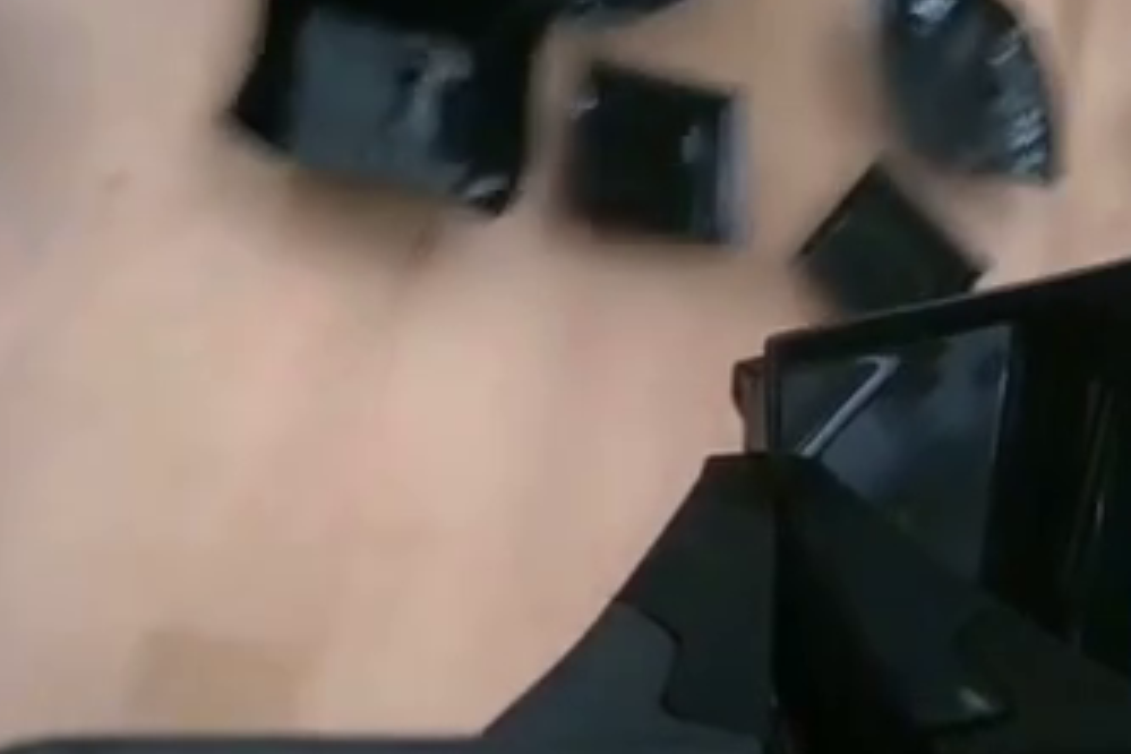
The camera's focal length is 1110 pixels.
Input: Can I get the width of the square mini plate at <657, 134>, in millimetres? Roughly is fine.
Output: It's about 60mm across.
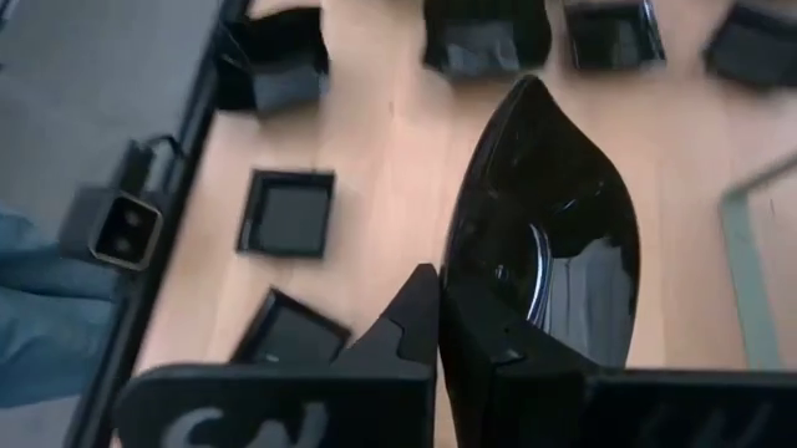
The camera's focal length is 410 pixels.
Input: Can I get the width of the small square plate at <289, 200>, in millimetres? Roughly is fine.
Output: It's about 58mm across.
